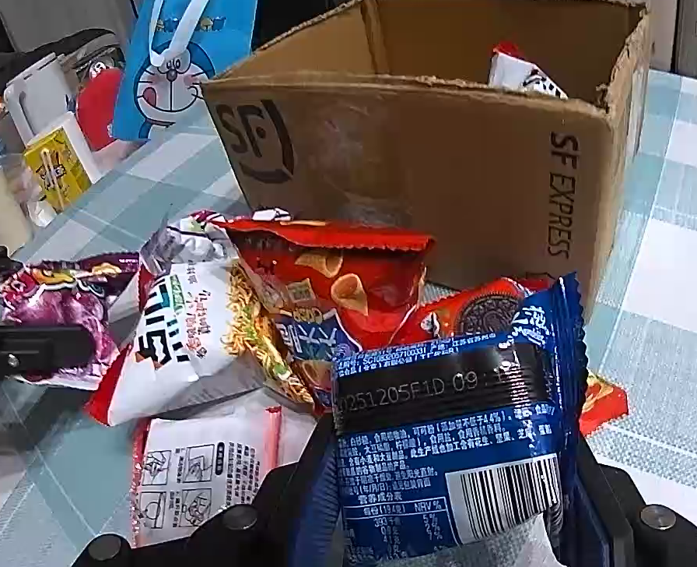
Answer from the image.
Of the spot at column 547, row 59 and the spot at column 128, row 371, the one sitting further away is the spot at column 547, row 59.
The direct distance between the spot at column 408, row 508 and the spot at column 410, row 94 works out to 14.3cm.
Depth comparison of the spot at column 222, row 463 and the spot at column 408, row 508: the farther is the spot at column 222, row 463.
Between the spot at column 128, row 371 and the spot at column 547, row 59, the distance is 30.5cm.
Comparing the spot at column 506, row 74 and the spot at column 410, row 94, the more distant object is the spot at column 506, row 74.
